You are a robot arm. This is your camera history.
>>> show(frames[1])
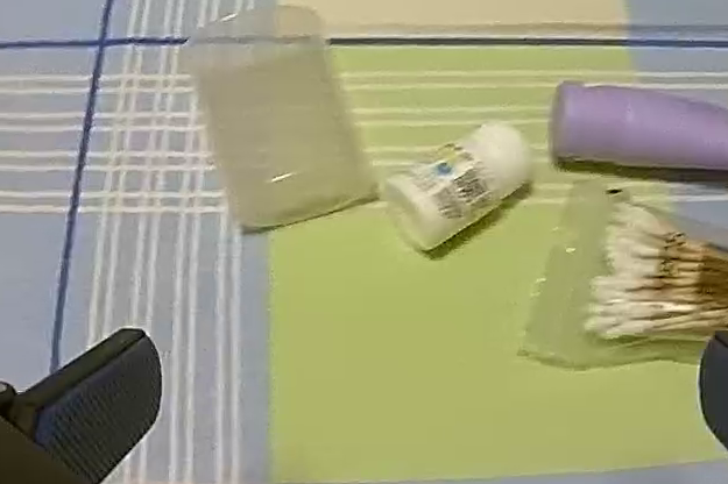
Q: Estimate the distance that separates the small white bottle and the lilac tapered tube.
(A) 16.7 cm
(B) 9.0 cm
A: B
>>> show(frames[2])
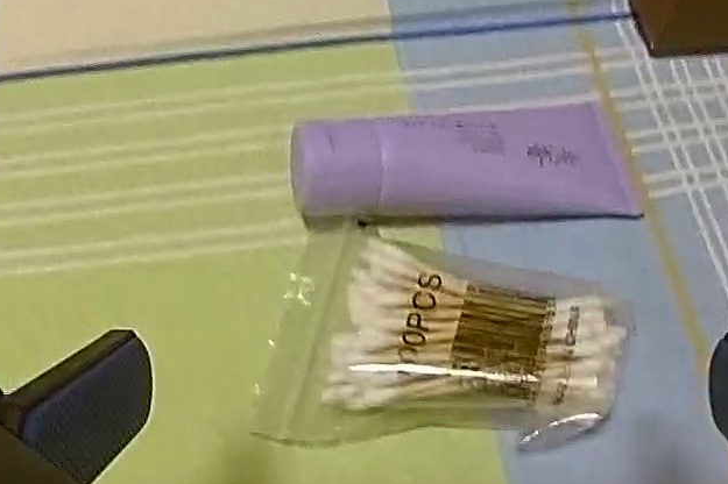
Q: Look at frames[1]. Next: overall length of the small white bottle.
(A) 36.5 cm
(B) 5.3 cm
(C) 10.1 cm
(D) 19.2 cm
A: B
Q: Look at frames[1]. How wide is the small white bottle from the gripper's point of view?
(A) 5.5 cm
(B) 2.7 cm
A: B
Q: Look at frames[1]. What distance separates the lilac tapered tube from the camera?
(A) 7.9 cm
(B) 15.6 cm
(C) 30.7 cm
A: C
